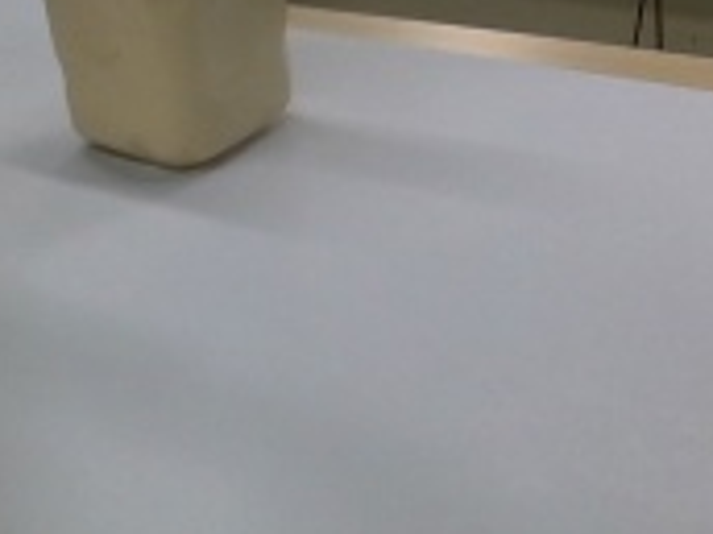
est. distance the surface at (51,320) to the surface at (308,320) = 84 mm
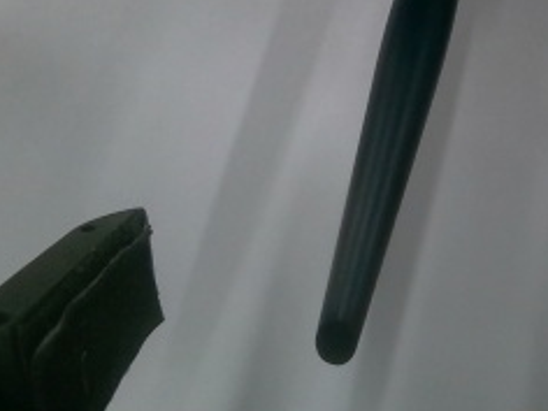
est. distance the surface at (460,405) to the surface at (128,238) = 130 mm
